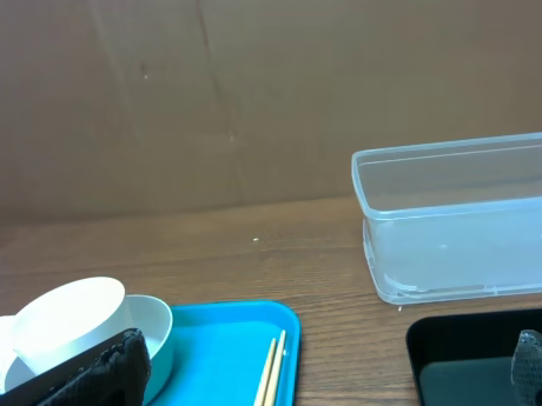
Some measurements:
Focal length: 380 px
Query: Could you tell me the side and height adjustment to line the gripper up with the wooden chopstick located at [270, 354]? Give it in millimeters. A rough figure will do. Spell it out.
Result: left fifty-two millimetres; down one hundred eighty-two millimetres
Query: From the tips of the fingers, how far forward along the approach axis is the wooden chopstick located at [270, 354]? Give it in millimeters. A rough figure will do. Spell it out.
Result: one hundred seventy-nine millimetres
